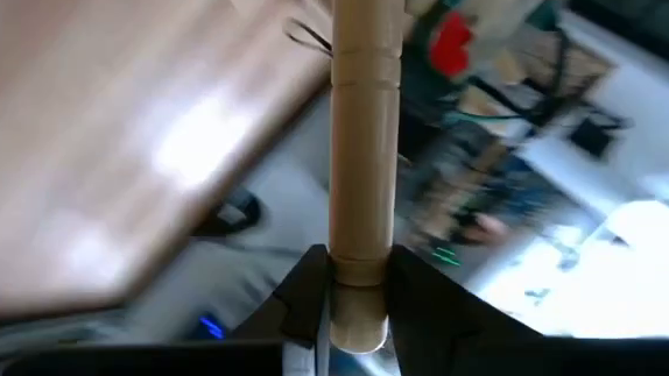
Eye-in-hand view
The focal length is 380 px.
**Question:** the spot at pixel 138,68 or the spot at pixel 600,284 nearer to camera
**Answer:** The spot at pixel 138,68

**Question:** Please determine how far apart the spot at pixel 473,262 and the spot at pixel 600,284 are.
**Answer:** About 1.09 meters

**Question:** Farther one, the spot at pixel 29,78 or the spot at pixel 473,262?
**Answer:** The spot at pixel 473,262

